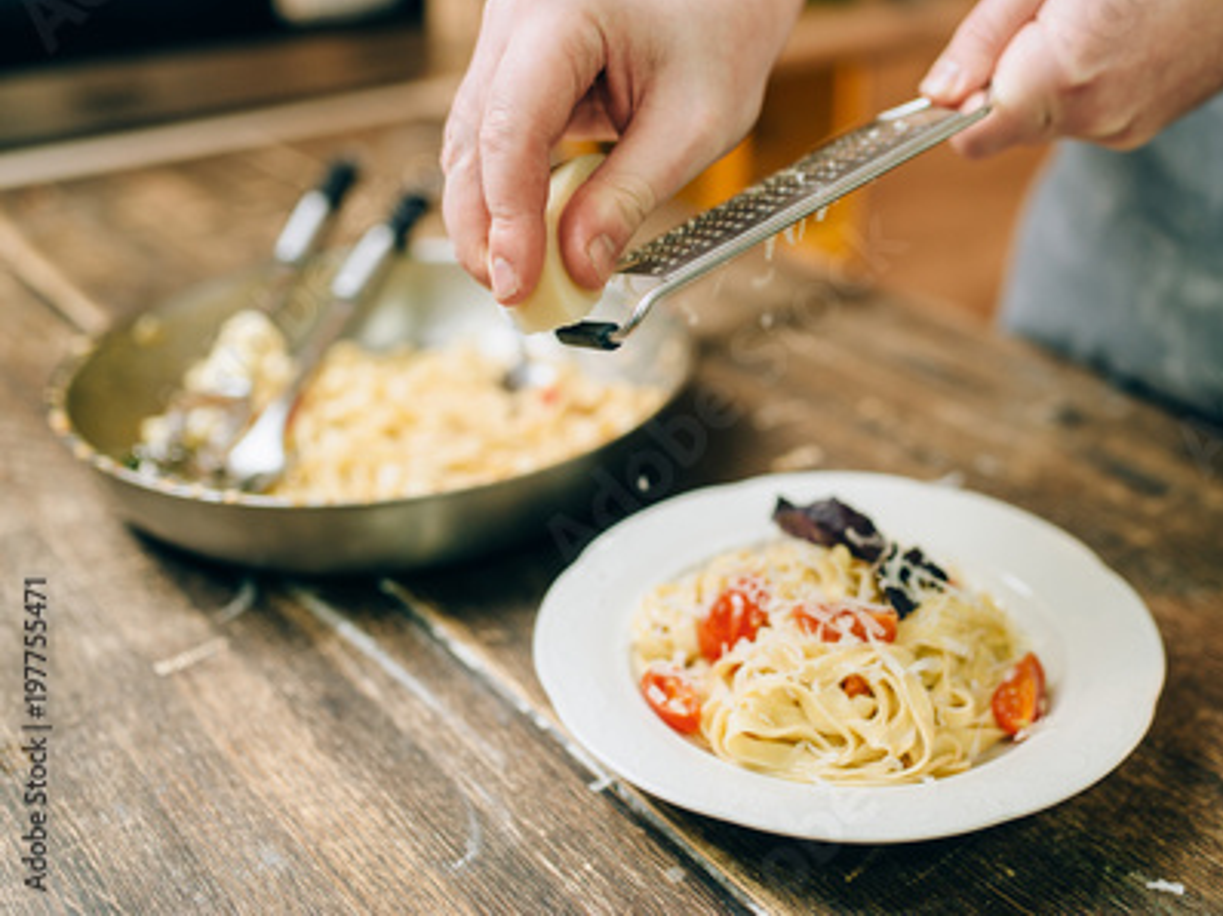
The pasta on plate at x=834, y=656 is at a depth of 0.630 m.
The image puts the pasta in pan at x=401, y=416 at a depth of 0.844 m.
The estimated distance from the metal grater at x=763, y=213 to the metal fork at x=238, y=370 is 0.384 m.
The depth of the metal grater at x=763, y=213 is 0.611 m.
The depth of the metal fork at x=238, y=370 is 0.867 m.
The distance between the lens and the spot at pixel x=410, y=766 is 0.627 m.
Between the spot at pixel x=1123, y=167 and the pasta in pan at x=401, y=416, the distance is 0.454 m.
Out of the spot at pixel x=1123, y=167 and the spot at pixel x=50, y=588, the one further from the camera is the spot at pixel x=1123, y=167.
